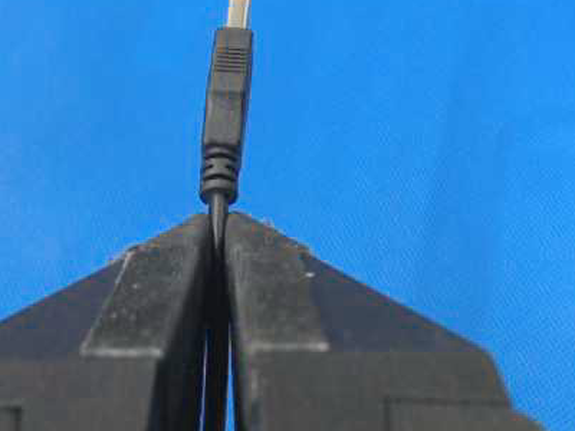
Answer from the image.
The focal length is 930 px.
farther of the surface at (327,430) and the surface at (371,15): the surface at (371,15)
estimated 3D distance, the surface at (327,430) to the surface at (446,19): 23.4 cm
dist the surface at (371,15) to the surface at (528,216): 8.0 cm
